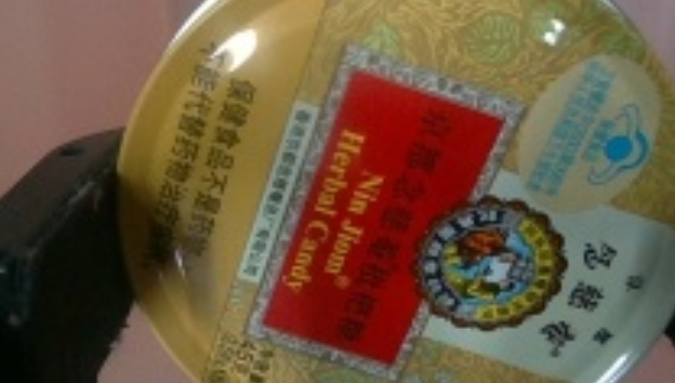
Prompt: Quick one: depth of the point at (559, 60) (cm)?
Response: 7.5

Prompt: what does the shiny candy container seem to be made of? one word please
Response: metal

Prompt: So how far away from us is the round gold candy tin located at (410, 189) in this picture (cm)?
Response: 8.0

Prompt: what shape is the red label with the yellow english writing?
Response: a rectangle

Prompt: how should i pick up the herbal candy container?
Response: grip it gently by its outer rim and keep it steady so the lid doesn't pop off.

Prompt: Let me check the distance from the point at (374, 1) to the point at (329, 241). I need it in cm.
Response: 2.8

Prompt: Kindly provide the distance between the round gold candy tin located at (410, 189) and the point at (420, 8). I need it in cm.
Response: 2.0

